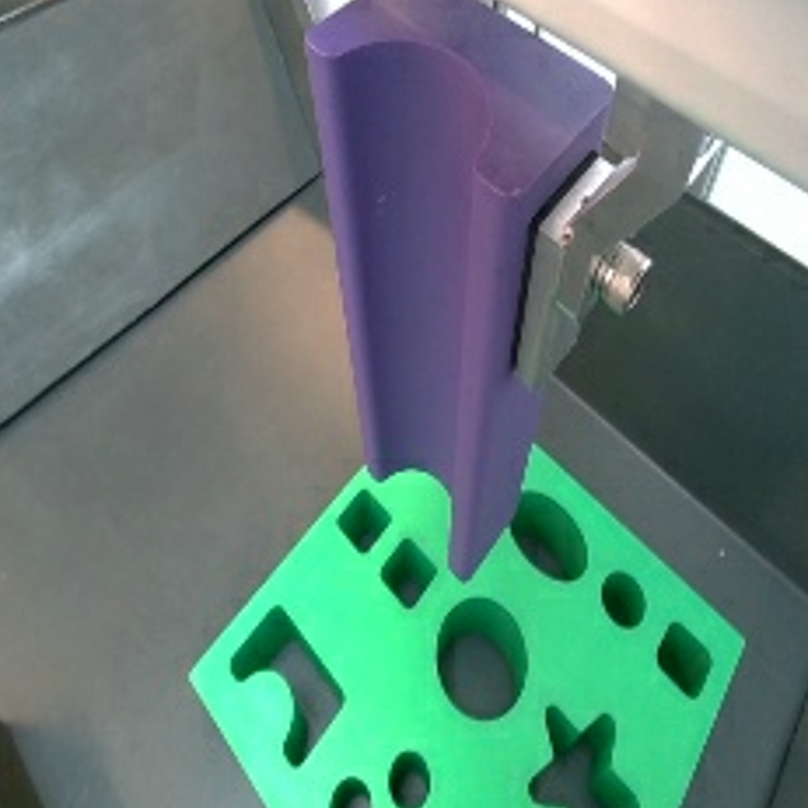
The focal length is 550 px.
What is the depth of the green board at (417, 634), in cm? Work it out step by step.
Actual size ~ 29.9 cm
Opposite edges: (222, 634), (736, 634)
Size in pixels = 736 - 222 = 514 px
Depth = focal length * actual size / size in pixels = 550 * 29.9 / 514 = 32.0 cm
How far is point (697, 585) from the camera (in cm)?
38.0
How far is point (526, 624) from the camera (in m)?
0.32
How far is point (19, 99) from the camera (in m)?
0.44
